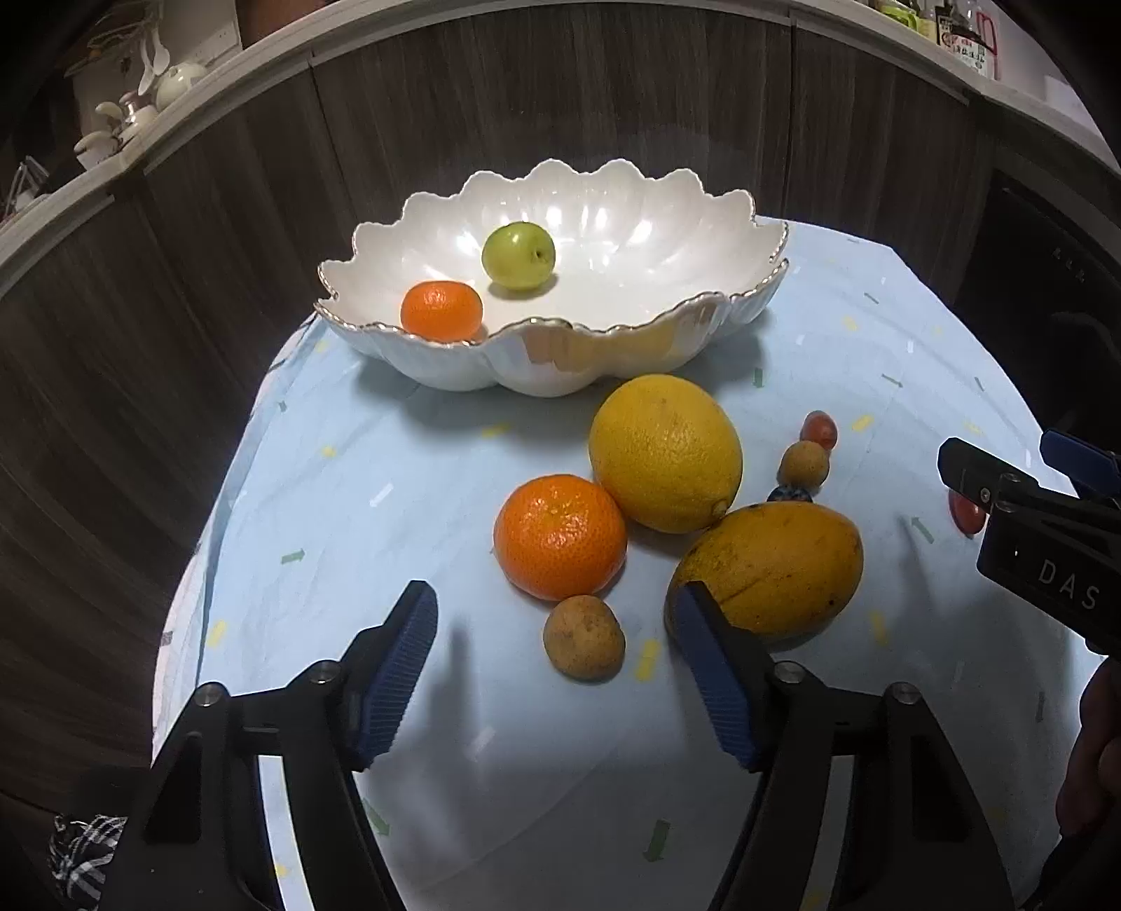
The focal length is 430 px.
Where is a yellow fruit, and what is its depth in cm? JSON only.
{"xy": [663, 447], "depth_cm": 13.4}
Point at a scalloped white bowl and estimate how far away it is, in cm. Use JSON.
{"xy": [663, 267], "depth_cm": 28.2}
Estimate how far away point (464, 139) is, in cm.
39.8
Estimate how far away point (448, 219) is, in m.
0.298
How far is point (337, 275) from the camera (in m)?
0.223
